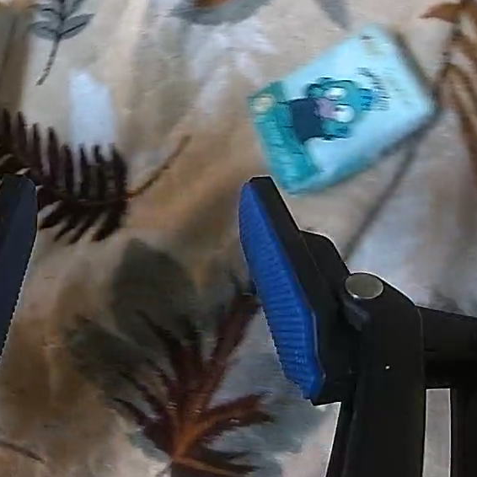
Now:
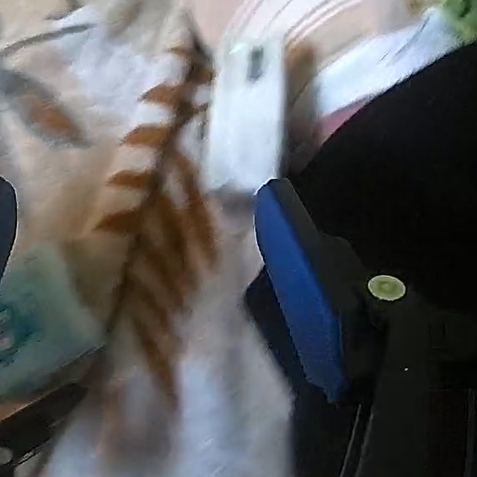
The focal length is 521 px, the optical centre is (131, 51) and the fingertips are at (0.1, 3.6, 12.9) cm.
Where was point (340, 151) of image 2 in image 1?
out of view
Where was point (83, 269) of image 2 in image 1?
[412, 52]
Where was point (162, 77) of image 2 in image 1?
out of view
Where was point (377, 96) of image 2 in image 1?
out of view
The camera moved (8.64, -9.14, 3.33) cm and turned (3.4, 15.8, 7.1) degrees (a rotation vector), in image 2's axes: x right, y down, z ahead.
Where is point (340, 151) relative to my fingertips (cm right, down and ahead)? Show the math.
Same point in image 1: out of view, so can't triangulate
Depth ≈ 15.0 cm
Right of the camera ≈ 6.5 cm
Down from the camera ≈ 3.1 cm
From the fingertips = (right, down, depth) − fingertips = (6.5, 3.1, 15.0) − (0.1, 3.6, 12.9) = (6.4, -0.5, 2.1) cm
Would the fingertips close on that exact spot? no
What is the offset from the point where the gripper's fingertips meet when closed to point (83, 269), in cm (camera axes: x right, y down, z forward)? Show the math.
Same point in image 1: (412, 52)
Lens distortion: too large to triangulate
Depth ≈ 20.8 cm
Right of the camera ≈ -2.0 cm
Down from the camera ≈ 9.3 cm
From the fingertips = (right, down, depth) − fingertips = (-2.0, 9.3, 20.8) − (0.1, 3.6, 12.9) = (-2.1, 5.7, 7.9) cm
Would the fingertips close on that exact spot? no
